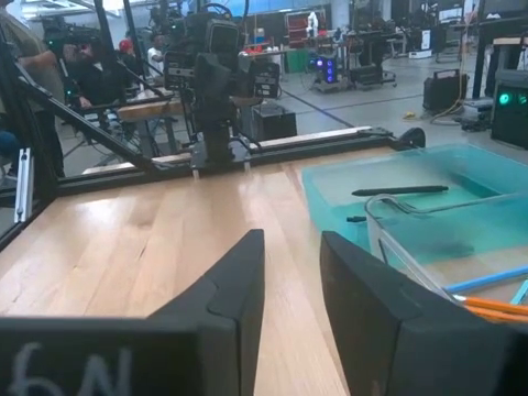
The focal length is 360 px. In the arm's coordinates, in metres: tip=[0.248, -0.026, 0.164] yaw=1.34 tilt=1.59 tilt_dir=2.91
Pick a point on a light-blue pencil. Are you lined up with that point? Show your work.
Light-blue pencil: pixel (523, 293)
Spot straight below the gripper: below the picture
Offset right in the picture ≈ 0.212 m
Offset up in the picture ≈ 0.175 m
Picture right, in the arm's axes = (cos(yaw), sin(yaw)) = (cos(1.34), sin(1.34)) = (0.229, 0.973)
Picture up, in the arm's axes = (-sin(yaw), cos(yaw)) = (-0.973, 0.229)
Move = offset right * picture right + offset up * picture up = 0.212 * (0.229, 0.973) + 0.175 * (-0.973, 0.229) = (-0.122, 0.246) m
Target = tip + move = (0.248, -0.026) + (-0.122, 0.246) = (0.126, 0.220) m
Length of the move = sqrt((-0.122)^2 + 0.246^2) = 0.275 m
Lined up (within 0.02 m)? 0.275 >= 0.02, so no
